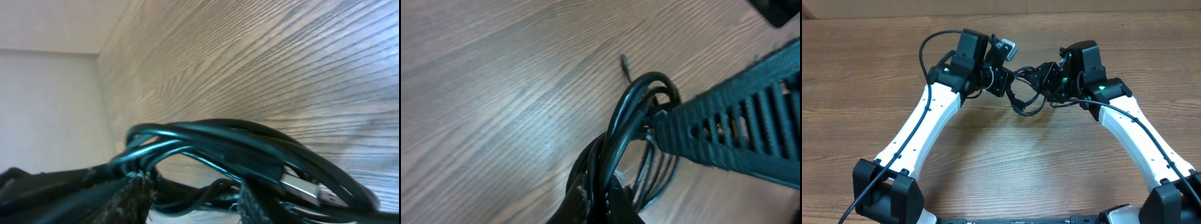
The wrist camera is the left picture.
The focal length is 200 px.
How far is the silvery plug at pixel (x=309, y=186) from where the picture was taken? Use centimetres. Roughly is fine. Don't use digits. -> ten centimetres
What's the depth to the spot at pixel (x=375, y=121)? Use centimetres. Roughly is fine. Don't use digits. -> nineteen centimetres
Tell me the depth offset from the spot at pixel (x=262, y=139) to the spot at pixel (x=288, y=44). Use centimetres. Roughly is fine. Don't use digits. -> fourteen centimetres
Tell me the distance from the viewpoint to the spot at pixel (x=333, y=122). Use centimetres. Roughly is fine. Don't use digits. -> twenty-two centimetres
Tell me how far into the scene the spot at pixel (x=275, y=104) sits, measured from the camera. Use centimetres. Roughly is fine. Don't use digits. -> twenty-seven centimetres
